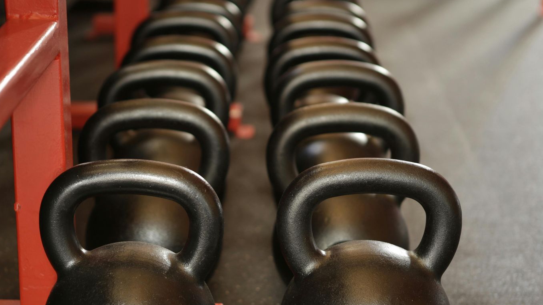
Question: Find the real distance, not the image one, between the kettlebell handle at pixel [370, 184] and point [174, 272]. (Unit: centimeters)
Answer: 23.1

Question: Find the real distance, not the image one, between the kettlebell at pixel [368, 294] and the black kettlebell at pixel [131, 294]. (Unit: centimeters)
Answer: 25.0

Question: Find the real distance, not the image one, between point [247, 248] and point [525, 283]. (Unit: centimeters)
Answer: 40.2

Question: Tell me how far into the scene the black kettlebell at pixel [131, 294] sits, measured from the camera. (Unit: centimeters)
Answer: 128.9

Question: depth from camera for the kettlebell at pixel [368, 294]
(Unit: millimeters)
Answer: 1292

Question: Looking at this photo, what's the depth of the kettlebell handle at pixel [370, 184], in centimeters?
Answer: 130.8

